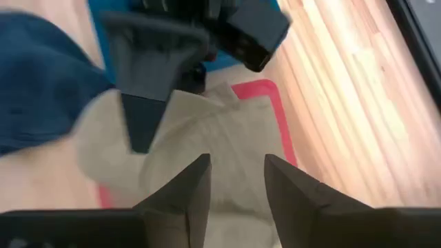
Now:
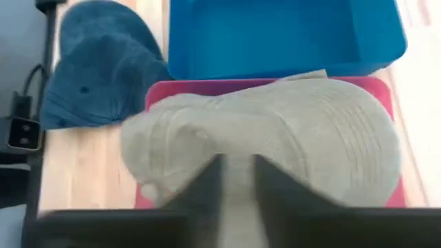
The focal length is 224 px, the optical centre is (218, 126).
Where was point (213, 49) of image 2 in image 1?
hidden
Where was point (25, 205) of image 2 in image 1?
out of view
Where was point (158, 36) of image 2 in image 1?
[79, 41]
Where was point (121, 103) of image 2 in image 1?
[63, 116]
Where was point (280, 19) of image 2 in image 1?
hidden
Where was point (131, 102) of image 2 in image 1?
[74, 113]
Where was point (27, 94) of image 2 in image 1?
out of view
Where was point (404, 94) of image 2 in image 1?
[295, 61]
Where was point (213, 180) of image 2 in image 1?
on the gripper
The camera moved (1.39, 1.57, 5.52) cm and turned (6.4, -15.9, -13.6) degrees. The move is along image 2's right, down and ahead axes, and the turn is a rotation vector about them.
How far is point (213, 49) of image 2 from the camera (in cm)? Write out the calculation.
Match in image 1: hidden, so can't triangulate
Depth ≈ 33.3 cm
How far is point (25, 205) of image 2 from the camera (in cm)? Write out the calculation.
Match in image 1: out of view, so can't triangulate
Depth ≈ 31.6 cm
